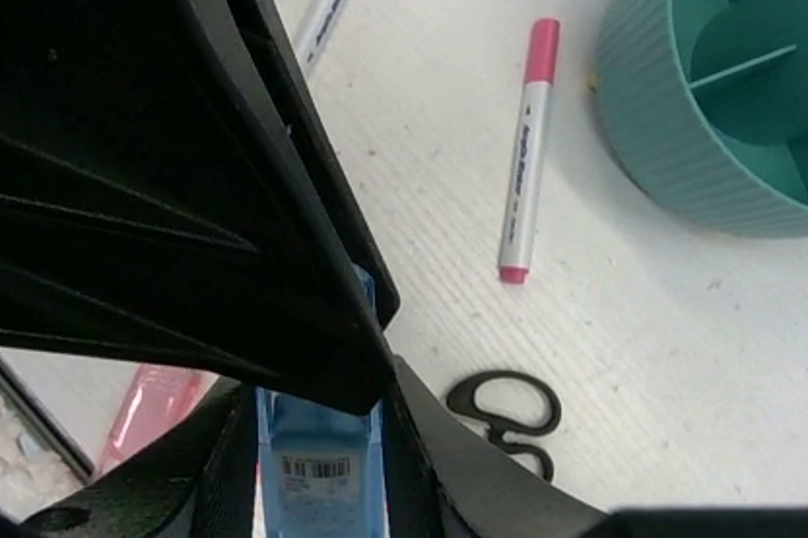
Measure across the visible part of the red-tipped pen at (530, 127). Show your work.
Real span ≈ 12.2 cm
Edge pixels: (511, 282), (545, 18)
Span in the image = √((545 - 511)² + (282 - 18)²) = 266 px
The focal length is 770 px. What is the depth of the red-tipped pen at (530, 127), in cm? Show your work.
Distance = focal length × real span / span in the image = 770 × 12.2 / 266 = 35.3 cm
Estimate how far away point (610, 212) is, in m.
0.353
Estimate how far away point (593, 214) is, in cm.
35.2
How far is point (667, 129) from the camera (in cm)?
27.9
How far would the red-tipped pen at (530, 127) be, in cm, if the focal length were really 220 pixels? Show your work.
Distance = focal length × real span / span in the image = 220 × 12.2 / 266 = 10.1 cm
